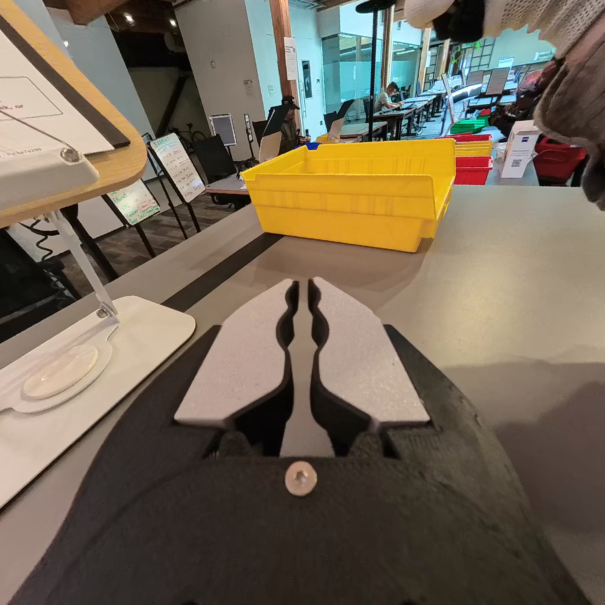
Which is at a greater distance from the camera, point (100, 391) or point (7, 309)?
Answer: point (7, 309)
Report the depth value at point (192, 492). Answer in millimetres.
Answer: 47
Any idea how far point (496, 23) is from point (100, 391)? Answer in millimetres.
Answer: 419
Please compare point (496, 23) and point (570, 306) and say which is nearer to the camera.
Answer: point (496, 23)
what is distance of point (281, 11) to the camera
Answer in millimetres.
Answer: 3235
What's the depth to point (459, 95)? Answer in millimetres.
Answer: 2683
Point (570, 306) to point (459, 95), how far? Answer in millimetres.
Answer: 3571
